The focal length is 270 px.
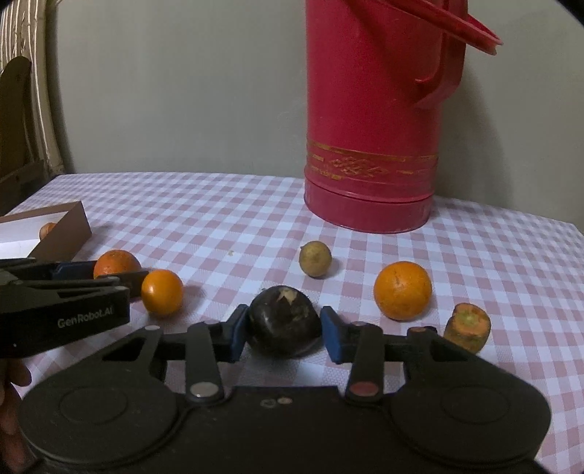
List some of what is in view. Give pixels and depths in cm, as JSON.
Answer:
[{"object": "yellowish fruit", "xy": [315, 258], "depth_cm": 19.4}, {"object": "carrot stub", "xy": [467, 326], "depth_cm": 13.3}]

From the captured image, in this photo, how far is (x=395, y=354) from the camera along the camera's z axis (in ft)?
0.28

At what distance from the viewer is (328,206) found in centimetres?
26.9

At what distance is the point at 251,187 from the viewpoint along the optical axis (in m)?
0.35

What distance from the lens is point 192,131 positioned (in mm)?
422

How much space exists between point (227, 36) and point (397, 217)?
0.36 metres

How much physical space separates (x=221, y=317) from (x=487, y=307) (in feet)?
0.67

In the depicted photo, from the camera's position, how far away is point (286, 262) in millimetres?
225

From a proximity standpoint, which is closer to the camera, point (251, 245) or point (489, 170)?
point (251, 245)

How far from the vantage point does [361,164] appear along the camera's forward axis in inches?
9.00

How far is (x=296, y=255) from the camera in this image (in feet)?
0.76

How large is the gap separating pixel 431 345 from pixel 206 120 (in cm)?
44.7

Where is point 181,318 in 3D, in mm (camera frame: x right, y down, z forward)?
(-75, 50, 176)

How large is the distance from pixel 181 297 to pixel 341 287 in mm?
117

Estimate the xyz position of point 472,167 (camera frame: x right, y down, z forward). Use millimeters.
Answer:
(270, -117, 319)

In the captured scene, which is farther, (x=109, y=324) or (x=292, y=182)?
(x=292, y=182)

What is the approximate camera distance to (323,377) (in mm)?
139
